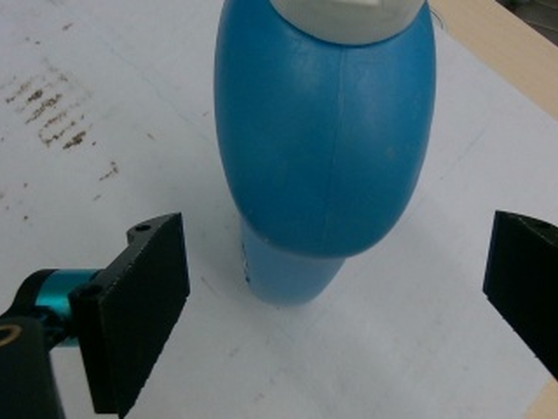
1. what depth is point column 302, row 316 at
Options: 22 centimeters | 10 centimeters
22 centimeters
2. Quick check: how far is point column 204, row 110 from point column 302, row 316?
Options: 15 centimeters | 74 centimeters | 7 centimeters | 34 centimeters
15 centimeters
3. Which is farther out, point column 114, row 213 or point column 86, row 327?
Options: point column 86, row 327 | point column 114, row 213
point column 114, row 213
4. Which one is closer up, point column 164, row 316 or point column 149, row 102?
Options: point column 149, row 102 | point column 164, row 316
point column 164, row 316
5. Please report the distance between the lens and point column 204, row 110.
Options: 52 centimeters | 26 centimeters | 100 centimeters | 14 centimeters
26 centimeters
6. How far off is point column 544, row 84 from whoever took this picture?
Options: 31 centimeters | 20 centimeters
31 centimeters
7. Give an estimate of the distance between point column 164, row 316 and point column 544, row 84.
Options: 6 centimeters | 19 centimeters | 10 centimeters | 36 centimeters
36 centimeters
8. Say how far point column 86, row 327 is from point column 114, row 213.
Options: 65 centimeters | 35 centimeters | 121 centimeters | 19 centimeters
19 centimeters
